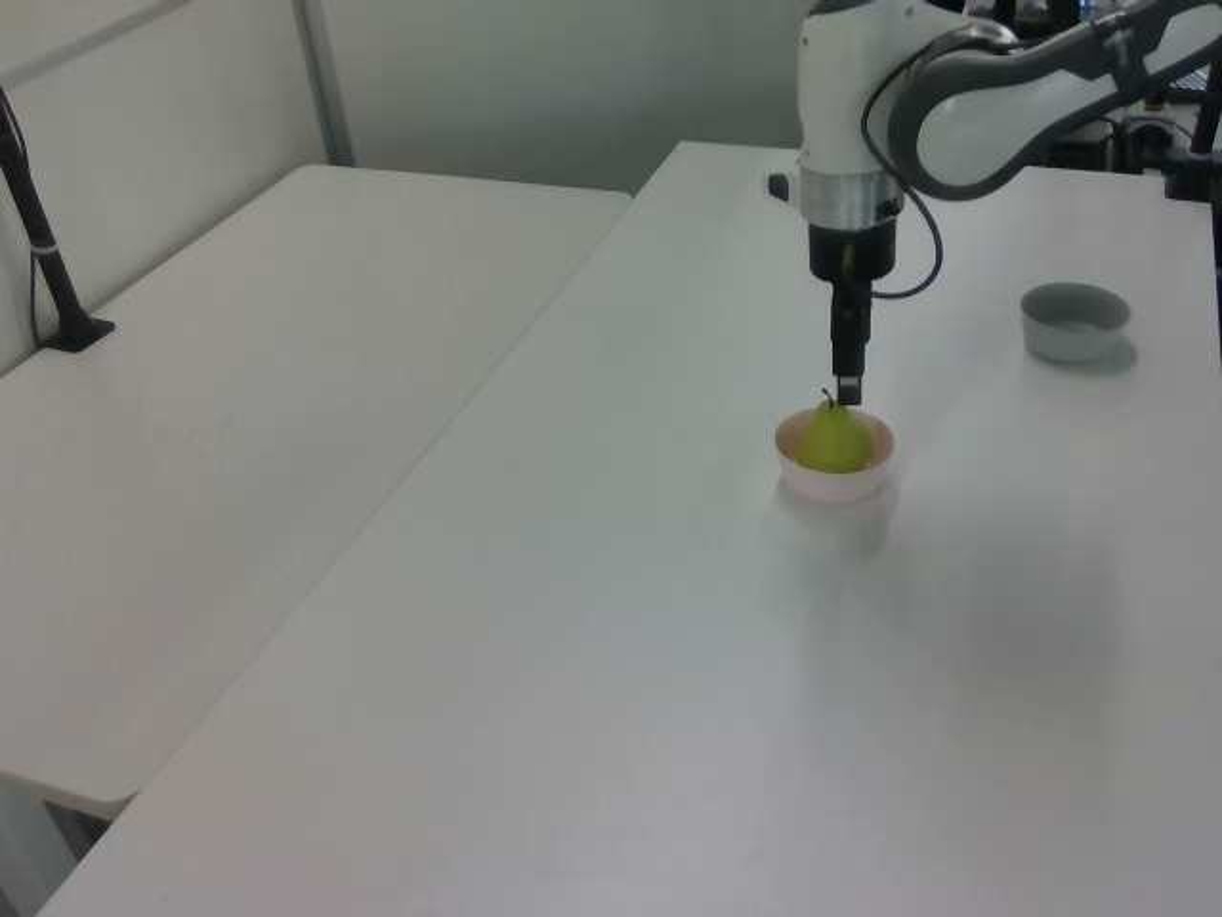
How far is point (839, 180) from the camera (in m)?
0.94
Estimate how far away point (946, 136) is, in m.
0.81
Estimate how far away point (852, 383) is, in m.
1.03
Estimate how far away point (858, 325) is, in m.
0.99
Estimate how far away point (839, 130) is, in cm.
92.2
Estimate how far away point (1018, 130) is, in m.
0.81
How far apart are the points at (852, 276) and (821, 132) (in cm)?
12.8
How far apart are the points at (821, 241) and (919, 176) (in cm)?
15.1
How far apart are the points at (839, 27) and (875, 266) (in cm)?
20.4
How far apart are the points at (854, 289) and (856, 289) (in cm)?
0.2
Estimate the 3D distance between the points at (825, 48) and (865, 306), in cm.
23.3
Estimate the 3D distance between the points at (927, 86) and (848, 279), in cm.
20.9
